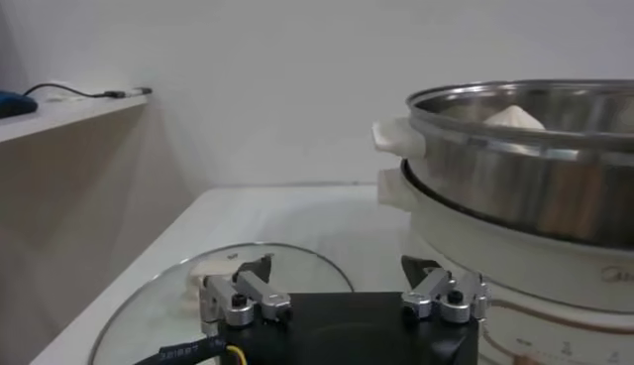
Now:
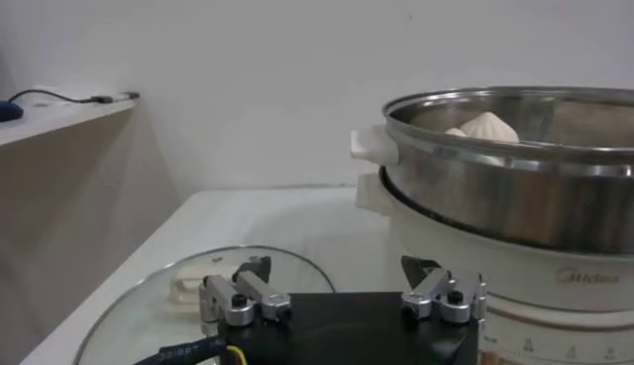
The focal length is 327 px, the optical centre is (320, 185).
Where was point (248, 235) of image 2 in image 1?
[261, 232]
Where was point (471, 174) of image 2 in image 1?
[503, 164]
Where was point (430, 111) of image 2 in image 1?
[453, 105]
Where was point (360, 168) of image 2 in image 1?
[374, 164]
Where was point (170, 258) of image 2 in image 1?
[186, 254]
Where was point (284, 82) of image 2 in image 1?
[298, 77]
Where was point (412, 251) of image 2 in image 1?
[437, 247]
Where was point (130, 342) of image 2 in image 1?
[145, 339]
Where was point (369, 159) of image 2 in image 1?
[395, 151]
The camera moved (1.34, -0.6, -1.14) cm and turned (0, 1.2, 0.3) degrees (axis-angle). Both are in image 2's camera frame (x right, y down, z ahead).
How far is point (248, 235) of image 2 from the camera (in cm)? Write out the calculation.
Same point in image 1: (261, 232)
Lens distortion: small
Corrected for the turn = (261, 232) rotated by (0, -1.2, -0.3) degrees = (254, 233)
Disparity in x = 254 - 248 = 6 px, too small to triangulate
Estimated depth: about 55.0 cm
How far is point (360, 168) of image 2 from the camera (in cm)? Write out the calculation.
Same point in image 1: (374, 164)
Lens distortion: small
Corrected for the turn = (374, 164) rotated by (0, -1.2, -0.3) degrees = (367, 164)
Disparity in x = 367 - 360 = 7 px, too small to triangulate
Estimated depth: about 69.6 cm
